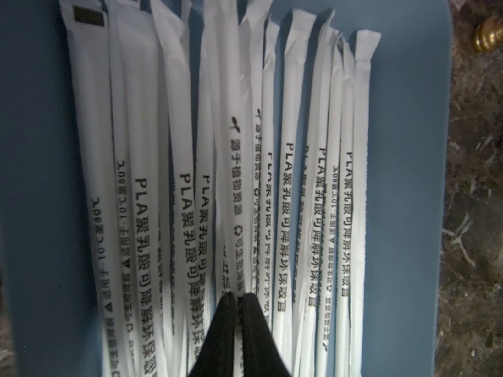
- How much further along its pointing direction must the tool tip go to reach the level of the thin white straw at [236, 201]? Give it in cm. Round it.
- 2 centimetres.
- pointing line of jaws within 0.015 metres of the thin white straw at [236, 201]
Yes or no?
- No.
